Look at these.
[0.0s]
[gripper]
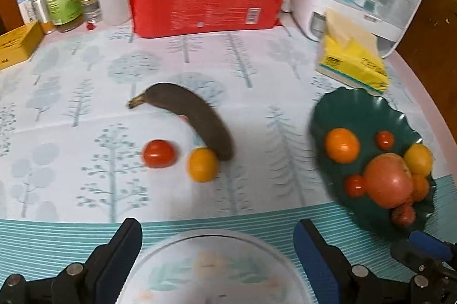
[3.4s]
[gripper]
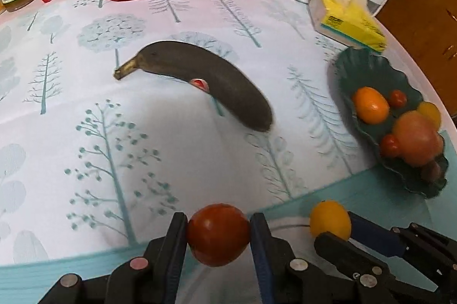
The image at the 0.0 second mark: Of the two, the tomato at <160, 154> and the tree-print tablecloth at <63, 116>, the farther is the tree-print tablecloth.
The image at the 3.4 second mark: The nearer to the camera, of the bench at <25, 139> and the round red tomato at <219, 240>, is the round red tomato.
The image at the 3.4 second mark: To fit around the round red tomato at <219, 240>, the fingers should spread 3.2 cm.
